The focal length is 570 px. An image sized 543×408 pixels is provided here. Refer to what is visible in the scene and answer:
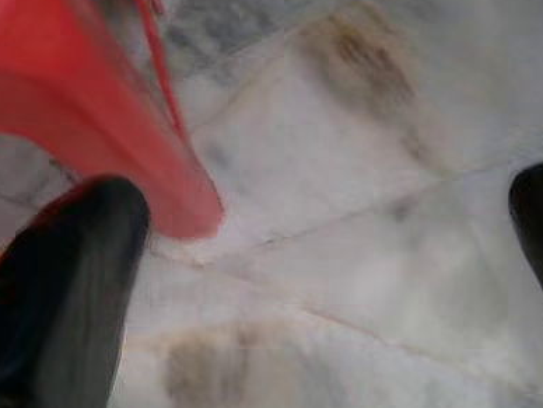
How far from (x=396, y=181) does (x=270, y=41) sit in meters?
0.235

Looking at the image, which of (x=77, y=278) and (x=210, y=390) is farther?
(x=210, y=390)

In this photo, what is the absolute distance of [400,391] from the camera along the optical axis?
629mm

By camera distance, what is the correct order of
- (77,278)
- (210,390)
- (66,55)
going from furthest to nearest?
(210,390)
(66,55)
(77,278)

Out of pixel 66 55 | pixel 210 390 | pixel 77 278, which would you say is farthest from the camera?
pixel 210 390

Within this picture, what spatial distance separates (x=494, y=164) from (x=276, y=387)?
0.368 metres

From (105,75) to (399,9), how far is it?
56.0 centimetres

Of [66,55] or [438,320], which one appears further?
[438,320]

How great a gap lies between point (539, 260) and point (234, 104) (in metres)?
0.610

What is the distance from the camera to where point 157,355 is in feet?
2.061

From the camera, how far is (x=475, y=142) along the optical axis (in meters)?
0.693

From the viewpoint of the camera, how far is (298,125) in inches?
26.86

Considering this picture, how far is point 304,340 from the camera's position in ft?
2.088

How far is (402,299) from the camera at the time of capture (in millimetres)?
650

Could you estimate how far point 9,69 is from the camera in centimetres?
22.3

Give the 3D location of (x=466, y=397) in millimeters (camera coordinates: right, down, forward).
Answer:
(213, 211, 630)

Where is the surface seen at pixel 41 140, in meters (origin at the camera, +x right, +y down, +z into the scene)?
(-0.119, -0.032, 0.283)

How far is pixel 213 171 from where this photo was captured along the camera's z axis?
2.181 feet

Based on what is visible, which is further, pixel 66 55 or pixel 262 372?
pixel 262 372

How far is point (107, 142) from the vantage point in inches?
12.11

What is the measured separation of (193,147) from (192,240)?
11.1 cm

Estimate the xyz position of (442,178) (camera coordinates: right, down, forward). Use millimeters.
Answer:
(204, -30, 680)

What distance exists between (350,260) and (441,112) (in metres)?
0.216
